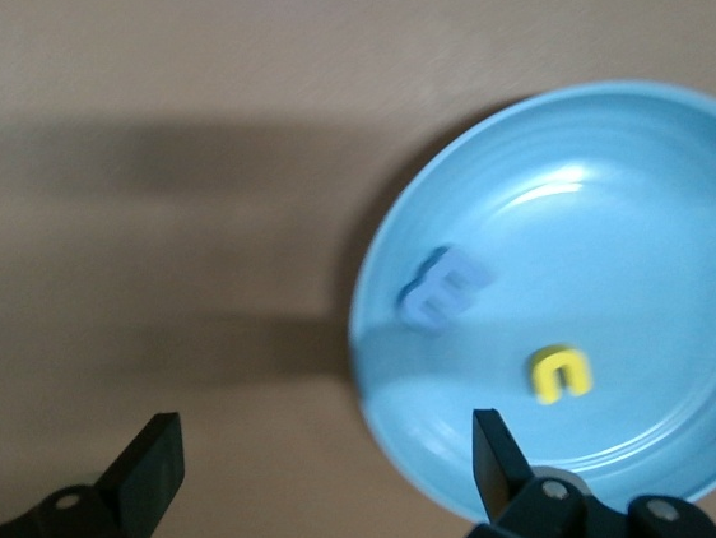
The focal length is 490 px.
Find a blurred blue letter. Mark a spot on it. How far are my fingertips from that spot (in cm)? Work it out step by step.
Where the fingertips would meet: at (328, 417), depth ~ 16.4 cm
Blurred blue letter: at (446, 288), depth ~ 21.1 cm
Ahead = object depth - fingertip depth = 21.1 - 16.4 = 4.7 cm
Right of the fingertips ~ 4.7 cm
Down from the fingertips ~ -3.8 cm
Distance = sqrt(ahead**2 + right**2 + down**2) = sqrt(4.7**2 + 4.7**2 + (-3.8)**2) = 7.7 cm
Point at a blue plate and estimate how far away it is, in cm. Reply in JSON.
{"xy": [664, 261], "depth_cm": 21.6}
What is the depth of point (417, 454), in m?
0.21
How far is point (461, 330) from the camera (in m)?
0.22
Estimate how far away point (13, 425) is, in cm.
22.4
